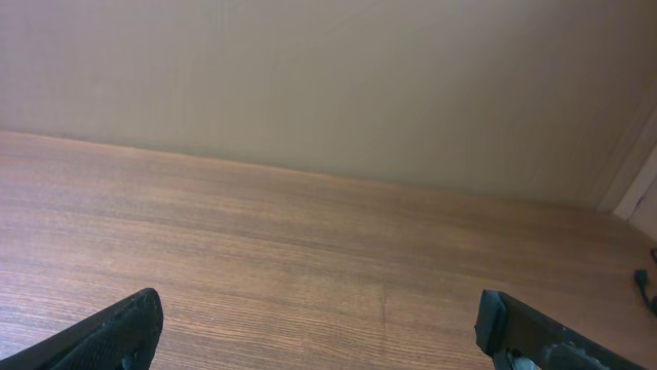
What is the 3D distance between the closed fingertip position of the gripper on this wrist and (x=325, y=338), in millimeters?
237

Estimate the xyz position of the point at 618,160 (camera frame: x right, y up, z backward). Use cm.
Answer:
(53.8, 4.3, -60.4)

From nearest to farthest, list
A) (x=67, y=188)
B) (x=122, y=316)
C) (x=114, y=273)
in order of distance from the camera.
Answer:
(x=122, y=316) → (x=114, y=273) → (x=67, y=188)

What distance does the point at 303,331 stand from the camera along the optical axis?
0.31 meters

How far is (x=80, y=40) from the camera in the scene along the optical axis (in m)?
0.58

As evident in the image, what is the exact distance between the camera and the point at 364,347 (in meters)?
0.30

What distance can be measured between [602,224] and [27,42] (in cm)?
106.8

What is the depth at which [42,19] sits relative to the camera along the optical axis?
565mm

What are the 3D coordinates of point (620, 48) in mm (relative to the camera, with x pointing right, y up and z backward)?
(471, 216, -526)

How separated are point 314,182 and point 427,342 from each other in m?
0.34

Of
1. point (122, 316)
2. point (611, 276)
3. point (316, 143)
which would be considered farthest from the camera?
point (316, 143)

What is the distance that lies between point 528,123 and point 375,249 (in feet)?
1.25

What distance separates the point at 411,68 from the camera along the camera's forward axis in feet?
1.84

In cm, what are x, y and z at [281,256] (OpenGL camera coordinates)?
(-5.2, -8.7, -40.3)

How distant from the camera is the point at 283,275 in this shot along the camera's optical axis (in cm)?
37.4

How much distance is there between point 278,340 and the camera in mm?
298

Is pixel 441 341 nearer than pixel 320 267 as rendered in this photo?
Yes

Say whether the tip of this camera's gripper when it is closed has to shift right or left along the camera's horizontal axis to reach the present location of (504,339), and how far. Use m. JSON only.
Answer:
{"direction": "right", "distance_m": 0.046}

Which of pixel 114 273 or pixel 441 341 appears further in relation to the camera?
pixel 114 273

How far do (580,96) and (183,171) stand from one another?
2.279 feet

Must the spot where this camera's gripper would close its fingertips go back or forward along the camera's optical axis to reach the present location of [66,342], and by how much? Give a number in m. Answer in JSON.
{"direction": "back", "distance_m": 0.033}

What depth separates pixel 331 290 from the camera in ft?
1.19

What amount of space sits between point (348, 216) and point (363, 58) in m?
0.27

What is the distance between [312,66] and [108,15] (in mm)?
354

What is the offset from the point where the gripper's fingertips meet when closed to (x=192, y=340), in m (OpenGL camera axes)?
(-0.115, -0.101, -0.192)

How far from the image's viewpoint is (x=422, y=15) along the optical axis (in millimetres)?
524
